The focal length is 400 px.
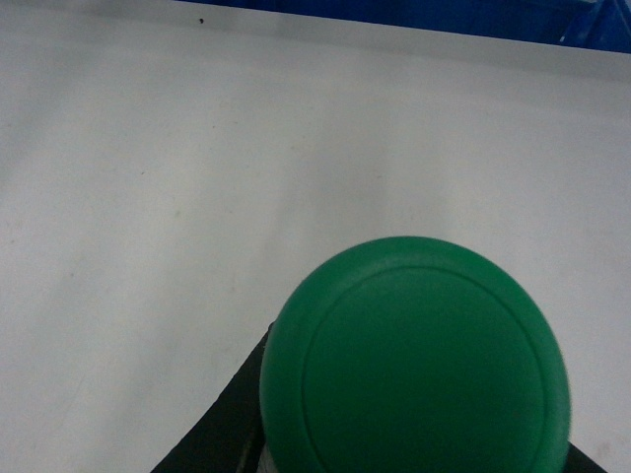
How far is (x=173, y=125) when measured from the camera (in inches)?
11.95

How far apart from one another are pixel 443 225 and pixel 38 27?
1.317 ft

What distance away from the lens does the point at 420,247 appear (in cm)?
6.7

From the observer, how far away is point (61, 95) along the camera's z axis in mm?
321

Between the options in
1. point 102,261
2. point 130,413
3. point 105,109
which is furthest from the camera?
point 105,109

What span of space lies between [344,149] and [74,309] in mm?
206

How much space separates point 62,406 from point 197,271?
3.89 inches

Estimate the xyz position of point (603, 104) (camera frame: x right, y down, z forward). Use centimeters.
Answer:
(23.4, -11.6, 32.4)

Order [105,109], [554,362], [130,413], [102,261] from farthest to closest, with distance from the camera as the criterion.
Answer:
[105,109] → [102,261] → [130,413] → [554,362]

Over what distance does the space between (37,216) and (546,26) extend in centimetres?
69.6

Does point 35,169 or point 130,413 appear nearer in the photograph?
point 130,413

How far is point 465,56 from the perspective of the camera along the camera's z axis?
1.143 ft

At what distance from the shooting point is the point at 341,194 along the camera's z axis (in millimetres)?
273

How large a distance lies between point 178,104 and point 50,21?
0.578 feet

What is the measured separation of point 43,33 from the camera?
35.8 centimetres

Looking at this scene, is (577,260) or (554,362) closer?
(554,362)

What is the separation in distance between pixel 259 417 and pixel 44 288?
0.24 m

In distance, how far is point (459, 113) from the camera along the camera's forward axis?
0.31m

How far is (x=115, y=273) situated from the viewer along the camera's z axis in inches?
9.63

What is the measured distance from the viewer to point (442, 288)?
62mm

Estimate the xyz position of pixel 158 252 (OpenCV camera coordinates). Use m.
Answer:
(-0.104, 0.005, 0.251)

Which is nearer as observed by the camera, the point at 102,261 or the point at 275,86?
the point at 102,261

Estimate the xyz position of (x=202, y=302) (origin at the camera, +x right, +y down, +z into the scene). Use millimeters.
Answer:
(-71, 35, 236)
